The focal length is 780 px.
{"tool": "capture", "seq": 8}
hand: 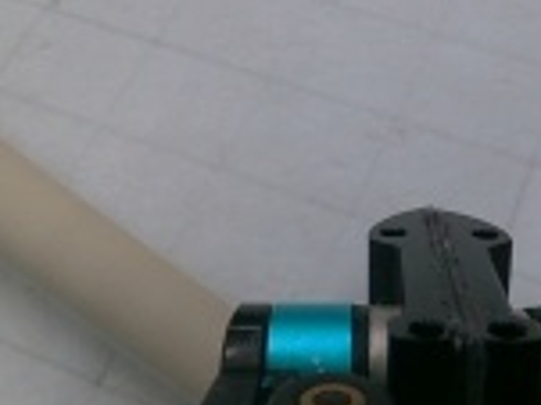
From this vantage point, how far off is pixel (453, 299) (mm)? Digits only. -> 79
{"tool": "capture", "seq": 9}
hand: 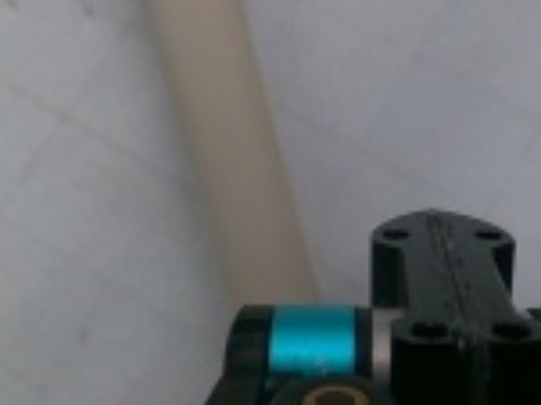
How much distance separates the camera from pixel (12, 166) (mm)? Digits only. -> 139
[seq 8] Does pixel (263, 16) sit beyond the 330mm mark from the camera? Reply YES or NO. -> NO.
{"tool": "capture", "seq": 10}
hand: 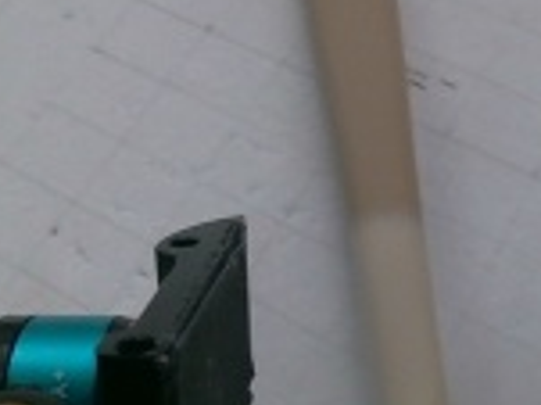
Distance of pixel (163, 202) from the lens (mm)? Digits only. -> 192
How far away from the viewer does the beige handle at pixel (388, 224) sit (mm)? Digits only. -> 179
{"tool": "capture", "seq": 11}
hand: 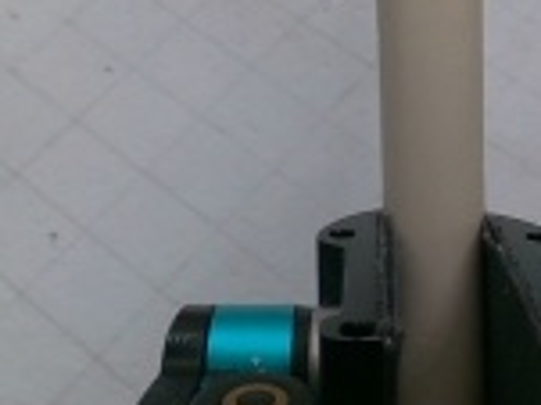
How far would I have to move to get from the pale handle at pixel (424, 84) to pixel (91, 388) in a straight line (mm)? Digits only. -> 108
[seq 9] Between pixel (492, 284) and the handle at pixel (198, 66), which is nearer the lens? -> pixel (492, 284)
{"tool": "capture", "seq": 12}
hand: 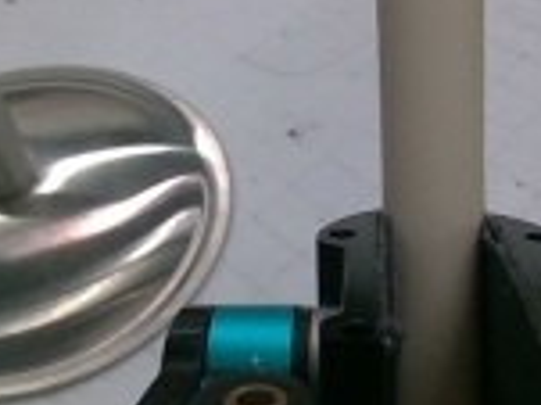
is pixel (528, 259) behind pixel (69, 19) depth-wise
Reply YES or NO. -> NO.
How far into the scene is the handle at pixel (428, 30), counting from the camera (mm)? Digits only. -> 94
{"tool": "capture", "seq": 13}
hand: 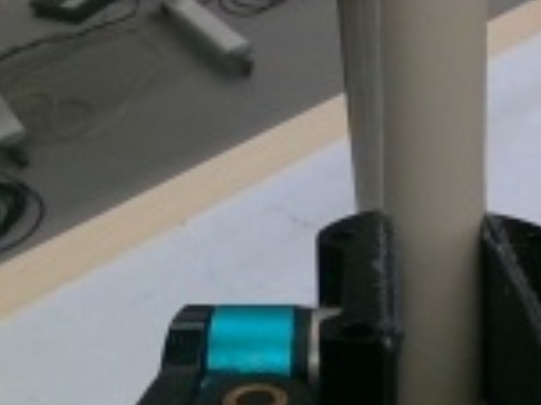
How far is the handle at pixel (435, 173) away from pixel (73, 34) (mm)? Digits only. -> 2328
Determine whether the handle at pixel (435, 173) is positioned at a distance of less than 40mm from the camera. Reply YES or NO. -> NO.
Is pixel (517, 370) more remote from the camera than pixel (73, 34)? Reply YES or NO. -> NO.
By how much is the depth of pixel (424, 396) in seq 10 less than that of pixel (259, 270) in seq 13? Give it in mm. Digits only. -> 343
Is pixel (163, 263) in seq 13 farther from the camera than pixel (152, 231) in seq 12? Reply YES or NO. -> YES.
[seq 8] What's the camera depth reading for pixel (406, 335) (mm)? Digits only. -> 73
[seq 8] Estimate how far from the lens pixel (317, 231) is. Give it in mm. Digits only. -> 124
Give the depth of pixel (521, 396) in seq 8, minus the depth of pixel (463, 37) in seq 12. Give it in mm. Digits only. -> -24
